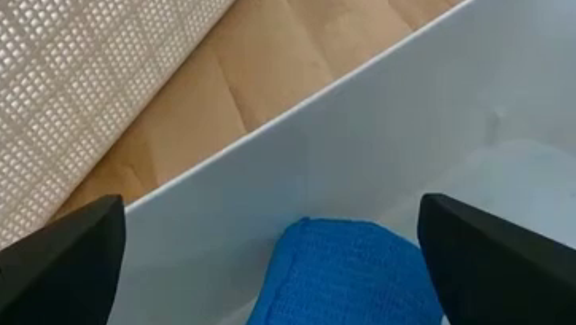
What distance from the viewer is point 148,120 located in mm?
234

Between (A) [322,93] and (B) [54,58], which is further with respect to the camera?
(B) [54,58]

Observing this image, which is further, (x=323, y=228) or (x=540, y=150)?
(x=540, y=150)

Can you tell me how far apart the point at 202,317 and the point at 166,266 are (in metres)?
0.041

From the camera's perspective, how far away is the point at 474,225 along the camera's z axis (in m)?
0.093

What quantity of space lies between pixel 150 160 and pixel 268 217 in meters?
0.086

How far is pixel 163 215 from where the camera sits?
0.130m

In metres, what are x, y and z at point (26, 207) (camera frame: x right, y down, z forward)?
(-0.103, 0.018, 0.194)

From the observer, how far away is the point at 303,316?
0.140 m

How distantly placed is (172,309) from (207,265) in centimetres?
2.0

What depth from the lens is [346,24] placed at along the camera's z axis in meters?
0.252

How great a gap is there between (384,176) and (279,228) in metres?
0.041

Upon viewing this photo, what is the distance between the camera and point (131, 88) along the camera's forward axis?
0.721ft

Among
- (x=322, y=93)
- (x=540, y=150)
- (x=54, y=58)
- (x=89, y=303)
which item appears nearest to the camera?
(x=89, y=303)

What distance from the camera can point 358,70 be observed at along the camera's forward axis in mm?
136

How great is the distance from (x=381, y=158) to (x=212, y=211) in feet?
0.202

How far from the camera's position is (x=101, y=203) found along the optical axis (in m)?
0.097

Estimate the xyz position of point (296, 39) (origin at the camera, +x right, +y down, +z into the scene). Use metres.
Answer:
(0.004, -0.061, 0.251)

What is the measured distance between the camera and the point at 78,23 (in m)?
0.176

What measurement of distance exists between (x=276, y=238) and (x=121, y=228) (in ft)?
0.242

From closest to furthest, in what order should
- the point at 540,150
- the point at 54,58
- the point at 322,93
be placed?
1. the point at 322,93
2. the point at 54,58
3. the point at 540,150

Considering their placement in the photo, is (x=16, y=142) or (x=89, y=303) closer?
(x=89, y=303)

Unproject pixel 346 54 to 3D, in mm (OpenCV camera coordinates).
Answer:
(26, -50, 242)
